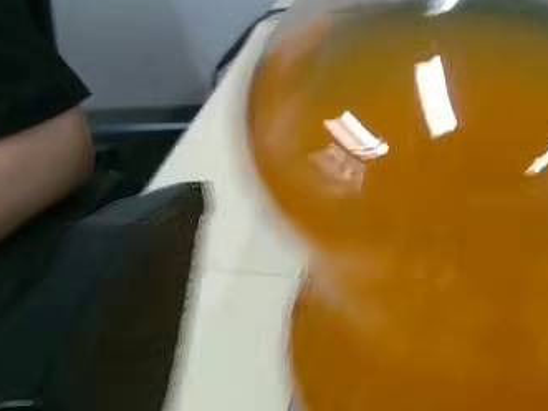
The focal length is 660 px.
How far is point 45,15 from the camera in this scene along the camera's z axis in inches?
27.35

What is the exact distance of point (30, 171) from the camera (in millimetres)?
512

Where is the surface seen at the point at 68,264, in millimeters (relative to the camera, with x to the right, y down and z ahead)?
(-21, 6, 72)

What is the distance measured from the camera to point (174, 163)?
470mm

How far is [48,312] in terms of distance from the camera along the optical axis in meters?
0.066

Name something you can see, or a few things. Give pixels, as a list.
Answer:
- bottle [479,244]

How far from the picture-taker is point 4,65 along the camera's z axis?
0.505 meters

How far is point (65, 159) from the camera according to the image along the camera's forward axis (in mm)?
534

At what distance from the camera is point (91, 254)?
2.86 inches

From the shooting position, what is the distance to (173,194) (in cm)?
9.5
